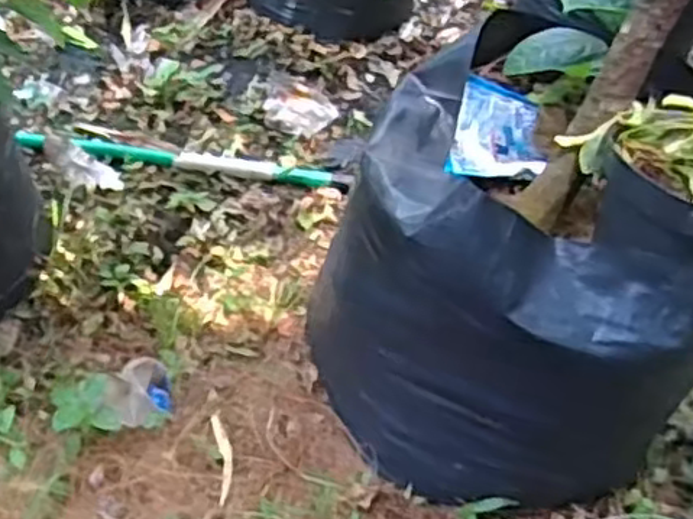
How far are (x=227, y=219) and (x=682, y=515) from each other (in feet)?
1.827

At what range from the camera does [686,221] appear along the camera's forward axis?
0.599 m

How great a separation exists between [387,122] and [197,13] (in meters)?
0.682

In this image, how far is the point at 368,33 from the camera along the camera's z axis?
52.32 inches

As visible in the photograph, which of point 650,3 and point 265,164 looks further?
point 265,164

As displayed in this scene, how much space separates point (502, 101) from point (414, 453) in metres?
0.337

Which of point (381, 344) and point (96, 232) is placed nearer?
point (381, 344)

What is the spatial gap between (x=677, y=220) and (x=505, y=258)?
11.5cm

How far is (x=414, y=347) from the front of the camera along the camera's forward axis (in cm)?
72.1

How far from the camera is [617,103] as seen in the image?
66.7 cm

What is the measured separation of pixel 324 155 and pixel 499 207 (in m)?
0.532

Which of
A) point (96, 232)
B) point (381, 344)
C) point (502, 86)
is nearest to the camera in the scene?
point (381, 344)

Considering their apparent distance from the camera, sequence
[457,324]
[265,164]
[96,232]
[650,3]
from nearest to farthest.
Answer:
[650,3] < [457,324] < [96,232] < [265,164]

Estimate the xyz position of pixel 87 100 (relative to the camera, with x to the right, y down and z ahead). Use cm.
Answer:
(-35.9, -22.1, 115.3)

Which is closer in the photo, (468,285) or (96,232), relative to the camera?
(468,285)

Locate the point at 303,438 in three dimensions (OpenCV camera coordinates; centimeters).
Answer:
(-4.2, 16.8, 82.0)

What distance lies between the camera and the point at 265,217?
1031mm

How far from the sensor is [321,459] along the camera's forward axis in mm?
811

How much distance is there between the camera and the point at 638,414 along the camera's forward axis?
73.7cm

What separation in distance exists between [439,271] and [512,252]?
54 mm

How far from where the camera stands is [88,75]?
1.187 metres

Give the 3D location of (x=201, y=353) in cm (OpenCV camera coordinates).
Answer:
(-14.6, 9.4, 86.0)

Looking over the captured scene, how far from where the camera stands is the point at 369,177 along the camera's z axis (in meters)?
0.709
